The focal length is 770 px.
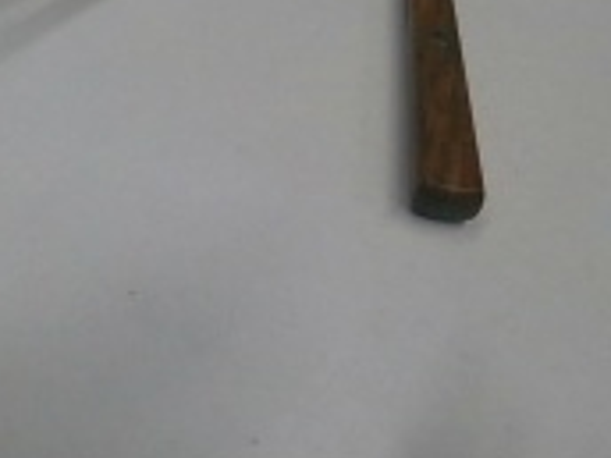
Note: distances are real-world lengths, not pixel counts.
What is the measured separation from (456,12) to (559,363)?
12.9 cm

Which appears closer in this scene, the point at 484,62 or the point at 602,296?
the point at 602,296

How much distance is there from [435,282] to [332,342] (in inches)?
1.19

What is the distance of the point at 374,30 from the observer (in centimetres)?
23.4

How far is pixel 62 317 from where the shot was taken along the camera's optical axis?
0.144m

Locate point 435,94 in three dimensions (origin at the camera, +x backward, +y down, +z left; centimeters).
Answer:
(-20.0, -3.3, -3.2)

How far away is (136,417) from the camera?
5.25 inches

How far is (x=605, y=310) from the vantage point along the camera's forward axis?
17.6cm

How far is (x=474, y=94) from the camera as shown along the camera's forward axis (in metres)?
0.222

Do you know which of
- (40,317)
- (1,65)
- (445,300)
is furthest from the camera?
(1,65)

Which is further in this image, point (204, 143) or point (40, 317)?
point (204, 143)

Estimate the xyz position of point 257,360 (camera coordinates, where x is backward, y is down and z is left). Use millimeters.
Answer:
(-147, 25, 9)

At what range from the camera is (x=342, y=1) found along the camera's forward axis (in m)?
0.241

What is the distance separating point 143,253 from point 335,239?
0.141 feet

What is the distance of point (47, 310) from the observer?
14.5cm

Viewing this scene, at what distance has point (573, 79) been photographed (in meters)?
0.236

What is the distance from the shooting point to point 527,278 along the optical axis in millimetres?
177

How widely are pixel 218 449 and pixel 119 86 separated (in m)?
0.101

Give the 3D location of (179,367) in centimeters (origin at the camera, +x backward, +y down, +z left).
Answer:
(-14.2, 2.6, 2.4)

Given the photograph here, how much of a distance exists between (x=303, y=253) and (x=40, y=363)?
61mm

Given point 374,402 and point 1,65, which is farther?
point 1,65

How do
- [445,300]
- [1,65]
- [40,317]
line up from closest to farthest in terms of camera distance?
1. [40,317]
2. [445,300]
3. [1,65]
